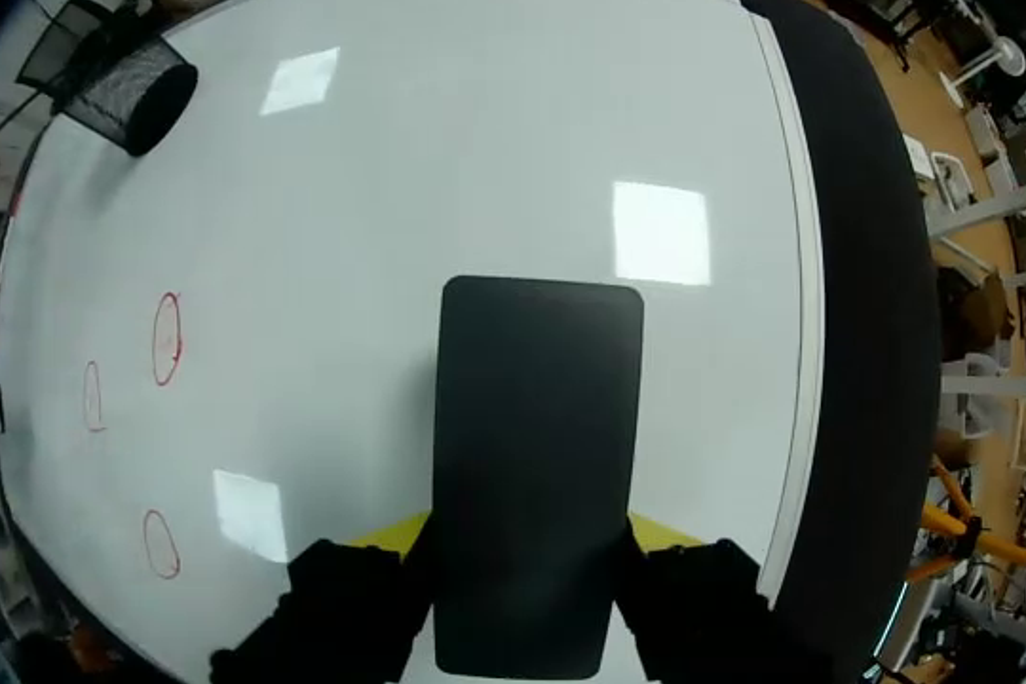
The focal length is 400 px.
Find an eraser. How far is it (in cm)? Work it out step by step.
Position in the image: (536, 472)
Opposite edges: (434, 473), (629, 486)
Size in the image = √((629 − 434)² + (486 − 473)²) = 195 px
Physical size ≈ 4.6 cm
Depth = focal length × physical size ÷ size in the image = 400 × 4.6 ÷ 195 = 9.4 cm
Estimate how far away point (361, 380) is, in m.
0.160
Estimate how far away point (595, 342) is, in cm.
8.9
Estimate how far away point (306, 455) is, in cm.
16.0
